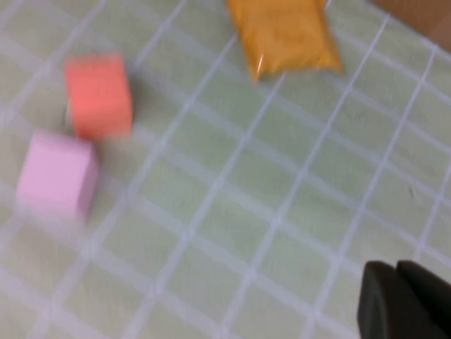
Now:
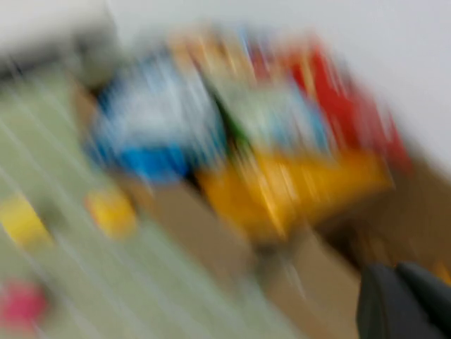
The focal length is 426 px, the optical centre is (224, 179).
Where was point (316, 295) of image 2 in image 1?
out of view
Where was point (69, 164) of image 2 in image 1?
out of view
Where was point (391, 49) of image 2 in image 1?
out of view
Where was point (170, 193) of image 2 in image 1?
out of view
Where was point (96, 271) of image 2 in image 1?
out of view
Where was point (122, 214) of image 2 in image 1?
out of view
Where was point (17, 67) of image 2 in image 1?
out of view
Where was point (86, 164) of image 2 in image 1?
out of view
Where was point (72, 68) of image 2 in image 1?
out of view
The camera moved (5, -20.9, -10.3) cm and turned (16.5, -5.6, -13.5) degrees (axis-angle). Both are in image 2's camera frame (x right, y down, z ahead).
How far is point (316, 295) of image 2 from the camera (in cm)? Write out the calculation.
Same point in image 1: out of view, so can't triangulate
Depth by eye ~ 43.0 cm
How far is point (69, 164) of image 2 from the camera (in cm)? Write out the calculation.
Same point in image 1: out of view, so can't triangulate
Depth by eye ~ 55.1 cm
